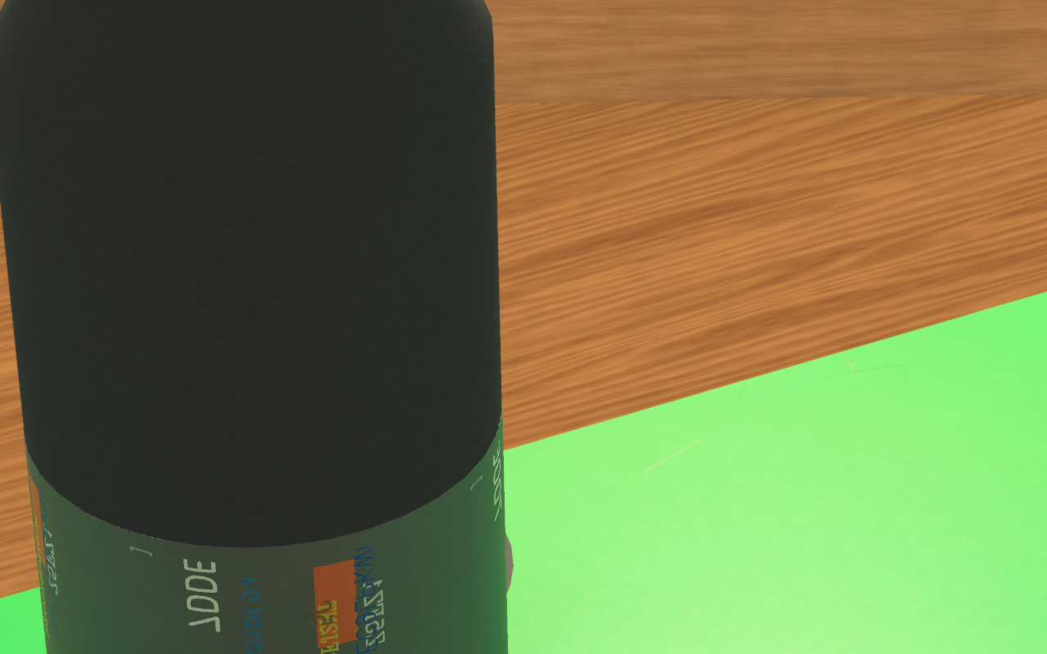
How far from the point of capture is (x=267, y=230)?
0.631 metres

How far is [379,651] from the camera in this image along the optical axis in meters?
0.684

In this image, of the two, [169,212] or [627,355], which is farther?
[627,355]

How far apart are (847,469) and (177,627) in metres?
0.313

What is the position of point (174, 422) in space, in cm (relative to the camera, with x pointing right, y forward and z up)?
(-6.0, 65.3, -1.6)

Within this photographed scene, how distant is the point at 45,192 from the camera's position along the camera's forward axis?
64.3 centimetres

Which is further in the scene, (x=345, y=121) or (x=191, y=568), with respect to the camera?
(x=191, y=568)

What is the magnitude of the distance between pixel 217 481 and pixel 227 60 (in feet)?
0.259

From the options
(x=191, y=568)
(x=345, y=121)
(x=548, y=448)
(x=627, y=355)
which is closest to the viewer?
(x=345, y=121)

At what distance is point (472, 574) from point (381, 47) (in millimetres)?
113

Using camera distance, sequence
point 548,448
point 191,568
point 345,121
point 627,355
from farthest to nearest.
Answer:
1. point 627,355
2. point 548,448
3. point 191,568
4. point 345,121

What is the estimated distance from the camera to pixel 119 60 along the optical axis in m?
0.626

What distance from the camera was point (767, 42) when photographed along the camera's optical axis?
9.666 feet

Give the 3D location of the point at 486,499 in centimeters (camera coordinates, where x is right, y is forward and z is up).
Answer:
(-0.7, 69.4, -3.1)

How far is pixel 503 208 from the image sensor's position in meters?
2.837

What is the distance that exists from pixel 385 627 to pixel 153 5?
127mm

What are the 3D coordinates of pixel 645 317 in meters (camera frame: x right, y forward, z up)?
(0.087, 2.705, 0.007)

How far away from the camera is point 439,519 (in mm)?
680

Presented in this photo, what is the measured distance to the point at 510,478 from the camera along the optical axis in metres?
0.955

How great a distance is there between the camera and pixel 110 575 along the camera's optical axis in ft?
2.228

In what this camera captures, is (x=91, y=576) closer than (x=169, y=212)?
No

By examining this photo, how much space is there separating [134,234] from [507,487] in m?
0.327

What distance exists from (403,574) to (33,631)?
0.246 meters
